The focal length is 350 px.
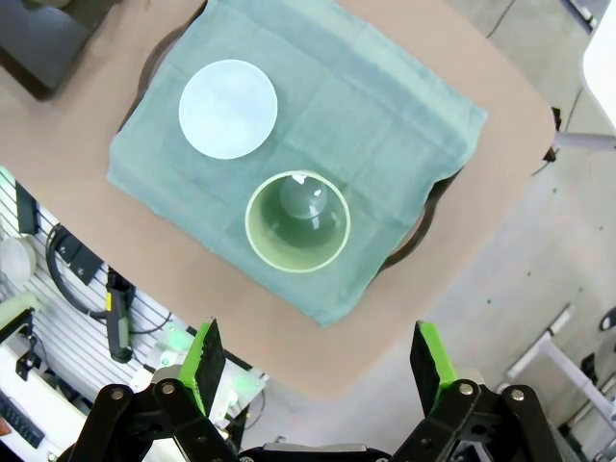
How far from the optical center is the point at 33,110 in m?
0.410

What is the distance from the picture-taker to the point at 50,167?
0.437 meters

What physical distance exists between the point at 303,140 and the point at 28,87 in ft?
1.471

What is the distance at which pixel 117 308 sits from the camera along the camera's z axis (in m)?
0.610

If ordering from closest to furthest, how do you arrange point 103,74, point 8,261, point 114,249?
point 103,74, point 114,249, point 8,261

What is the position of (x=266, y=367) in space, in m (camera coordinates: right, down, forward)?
(-0.068, 0.199, 0.520)

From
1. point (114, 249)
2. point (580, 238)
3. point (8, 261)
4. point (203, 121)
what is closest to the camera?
point (203, 121)

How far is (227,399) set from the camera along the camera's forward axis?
64.3cm

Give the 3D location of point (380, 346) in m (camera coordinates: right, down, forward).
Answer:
(0.109, 0.163, 0.508)

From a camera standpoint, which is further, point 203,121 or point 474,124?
point 474,124

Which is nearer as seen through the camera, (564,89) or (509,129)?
(509,129)

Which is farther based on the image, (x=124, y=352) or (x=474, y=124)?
(x=124, y=352)

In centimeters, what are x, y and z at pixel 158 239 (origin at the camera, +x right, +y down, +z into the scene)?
(-21.6, -0.2, 46.7)

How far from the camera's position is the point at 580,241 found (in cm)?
135.6

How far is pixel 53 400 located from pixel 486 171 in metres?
1.086

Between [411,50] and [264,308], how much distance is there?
0.410 metres

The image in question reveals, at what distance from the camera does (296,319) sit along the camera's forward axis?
0.497m

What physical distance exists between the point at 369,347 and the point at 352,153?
0.944ft

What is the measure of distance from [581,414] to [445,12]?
2.753m

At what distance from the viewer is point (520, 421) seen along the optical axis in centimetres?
7.6

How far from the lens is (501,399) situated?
3.50 inches

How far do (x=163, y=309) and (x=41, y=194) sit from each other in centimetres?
33.1

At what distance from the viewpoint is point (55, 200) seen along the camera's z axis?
1.479 feet
